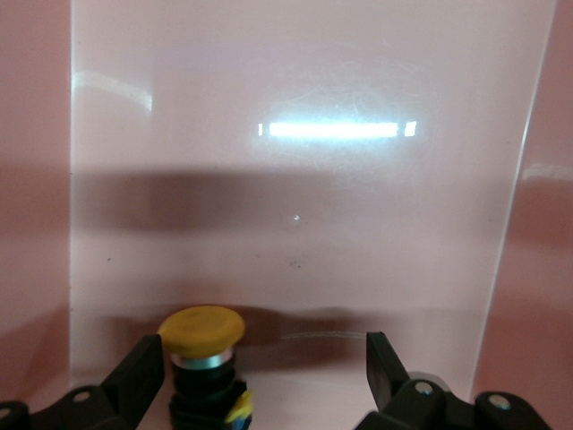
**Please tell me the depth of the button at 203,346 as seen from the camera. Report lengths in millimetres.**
In camera coordinates, the button at 203,346 has a depth of 143 mm.

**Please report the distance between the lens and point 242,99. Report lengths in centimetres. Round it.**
Looking through the camera, point 242,99 is about 16 cm away.

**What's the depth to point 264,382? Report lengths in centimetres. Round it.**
Measured from the camera, point 264,382 is 19 cm away.

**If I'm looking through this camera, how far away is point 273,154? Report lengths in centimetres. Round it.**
Point 273,154 sits 17 cm from the camera.

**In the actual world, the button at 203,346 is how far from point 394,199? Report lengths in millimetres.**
A string stretched from the button at 203,346 to point 394,199 would measure 110 mm.

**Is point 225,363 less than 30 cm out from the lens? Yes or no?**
Yes

